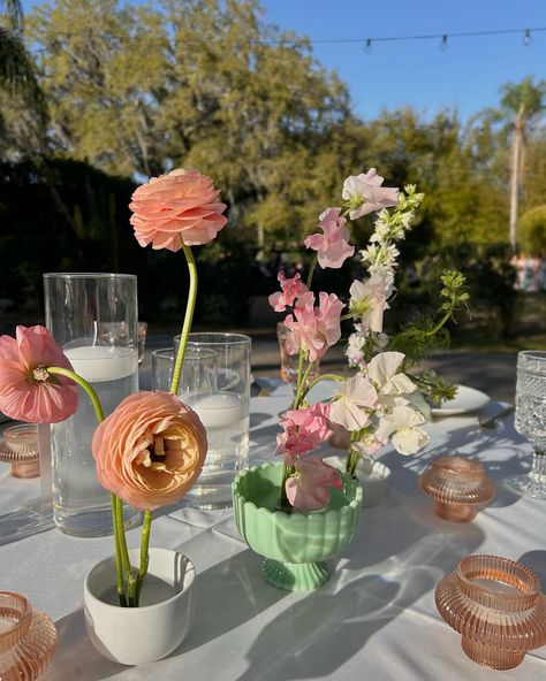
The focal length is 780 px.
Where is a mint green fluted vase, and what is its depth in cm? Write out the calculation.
Location: (293, 529)
Edge pixels: (232, 490), (339, 552)
Size in the image = sqrt((339 - 232)^2 + (552 - 490)^2) = 124 px
Real size ≈ 10.4 cm
Distance from the camera = focal length * real size / size in the image = 780 * 10.4 / 124 = 65.4 cm
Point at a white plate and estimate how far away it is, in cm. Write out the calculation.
Location: (462, 403)
Edge pixels: (432, 413), (487, 395)
Size in the image = sqrt((487 - 432)^2 + (413 - 395)^2) = 58 px
Real size ≈ 9.2 cm
Distance from the camera = focal length * real size / size in the image = 780 * 9.2 / 58 = 123.7 cm
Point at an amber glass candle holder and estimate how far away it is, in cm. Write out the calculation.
Location: (456, 487)
Edge pixels: (426, 468), (485, 504)
Size in the image = sqrt((485 - 426)^2 + (504 - 468)^2) = 69 px
Real size ≈ 7.2 cm
Distance from the camera = focal length * real size / size in the image = 780 * 7.2 / 69 = 81.4 cm
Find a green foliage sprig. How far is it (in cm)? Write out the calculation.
Location: (433, 336)
Edge pixels: (421, 391), (452, 269)
Size in the image = sqrt((452 - 421)^2 + (391 - 269)^2) = 126 px
Real size ≈ 12.2 cm
Distance from the camera = focal length * real size / size in the image = 780 * 12.2 / 126 = 75.5 cm
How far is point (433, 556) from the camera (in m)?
0.75
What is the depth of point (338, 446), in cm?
104.3
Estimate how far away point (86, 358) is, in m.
0.74
